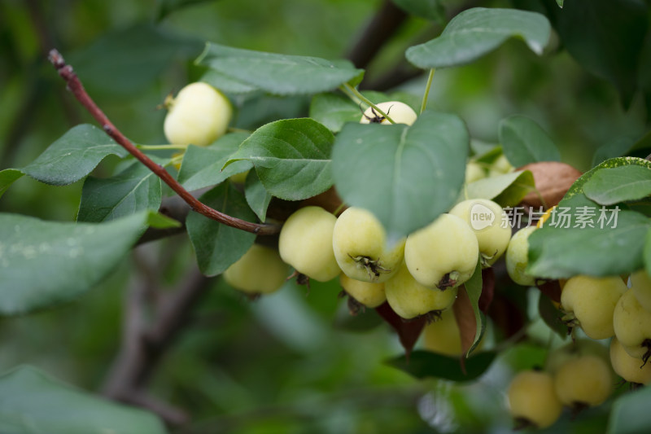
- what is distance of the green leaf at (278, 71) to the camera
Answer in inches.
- about 10.2 in
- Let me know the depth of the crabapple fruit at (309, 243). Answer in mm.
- about 272 mm
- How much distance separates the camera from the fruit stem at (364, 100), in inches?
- about 11.1 in
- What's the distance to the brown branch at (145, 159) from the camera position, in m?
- about 0.258 m
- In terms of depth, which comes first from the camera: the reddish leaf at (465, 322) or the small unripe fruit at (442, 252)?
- the small unripe fruit
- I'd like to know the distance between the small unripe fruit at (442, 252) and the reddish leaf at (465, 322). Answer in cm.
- about 4.6 cm
